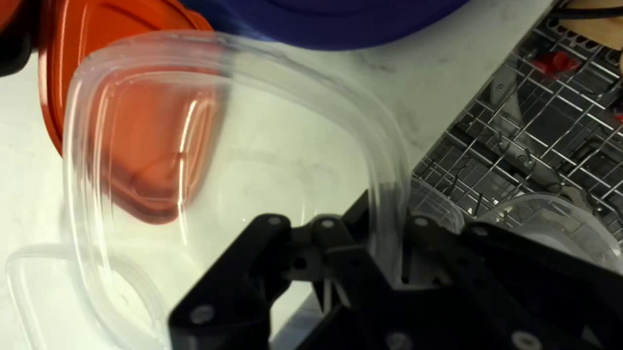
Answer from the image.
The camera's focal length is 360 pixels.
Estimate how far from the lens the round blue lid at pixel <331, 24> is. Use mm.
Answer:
About 165 mm
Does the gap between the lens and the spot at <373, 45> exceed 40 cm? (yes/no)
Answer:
No
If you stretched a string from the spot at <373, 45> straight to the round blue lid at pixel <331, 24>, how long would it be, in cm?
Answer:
About 2.2 cm
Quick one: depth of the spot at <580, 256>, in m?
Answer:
About 0.403 m
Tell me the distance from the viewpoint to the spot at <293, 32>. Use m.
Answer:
About 0.171 m
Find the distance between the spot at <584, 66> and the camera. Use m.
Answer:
About 0.431 m
